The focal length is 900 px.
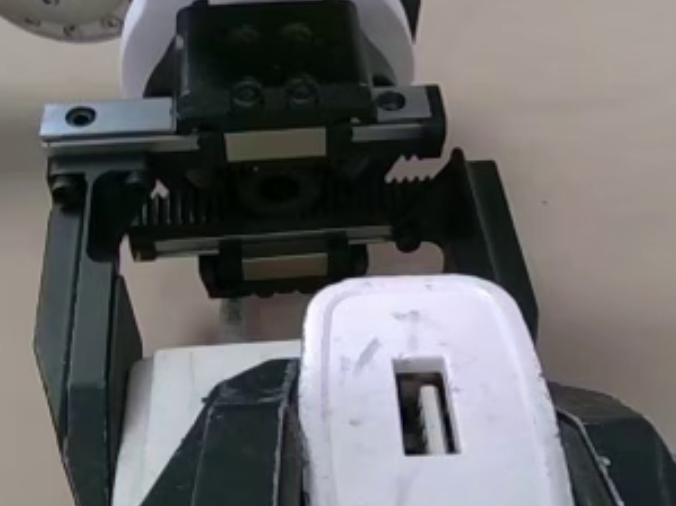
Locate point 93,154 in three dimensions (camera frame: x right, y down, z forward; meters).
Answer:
(-0.045, -0.018, 0.166)

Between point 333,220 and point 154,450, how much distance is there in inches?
2.50

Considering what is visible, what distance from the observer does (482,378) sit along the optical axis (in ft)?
0.266

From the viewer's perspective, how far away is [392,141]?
168 millimetres

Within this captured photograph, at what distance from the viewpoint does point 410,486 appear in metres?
0.072

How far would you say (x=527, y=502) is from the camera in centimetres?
7.1

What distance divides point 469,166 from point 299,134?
0.114ft

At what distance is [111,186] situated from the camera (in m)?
0.167

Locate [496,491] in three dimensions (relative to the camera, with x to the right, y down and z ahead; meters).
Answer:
(0.013, 0.019, 0.072)

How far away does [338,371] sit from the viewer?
83 mm

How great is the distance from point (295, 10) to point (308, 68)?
1.5cm

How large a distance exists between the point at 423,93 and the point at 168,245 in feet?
0.192

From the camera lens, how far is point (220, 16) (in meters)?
0.171

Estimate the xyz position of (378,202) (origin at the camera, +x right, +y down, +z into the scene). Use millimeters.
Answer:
(8, -10, 182)

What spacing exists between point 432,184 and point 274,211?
3.2 centimetres

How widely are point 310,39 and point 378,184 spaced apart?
0.031 meters

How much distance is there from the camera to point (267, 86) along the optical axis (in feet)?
0.533

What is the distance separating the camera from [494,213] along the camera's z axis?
0.167 metres
